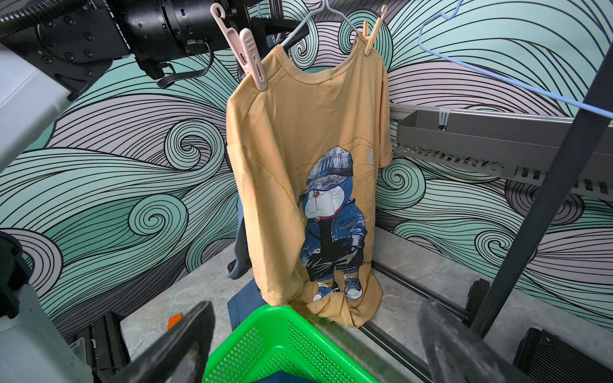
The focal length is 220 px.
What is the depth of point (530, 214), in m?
0.25
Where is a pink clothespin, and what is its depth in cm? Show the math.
Location: (249, 56)
Edges: (232, 50), (254, 38)
Span in pixels = √((254 − 232)² + (50 − 38)²) = 25 px
True span ≈ 2.8 cm
Distance = focal length × true span ÷ span in pixels = 220 × 2.8 ÷ 25 = 24.6 cm
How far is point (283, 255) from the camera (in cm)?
32.3
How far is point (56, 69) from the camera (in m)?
0.19
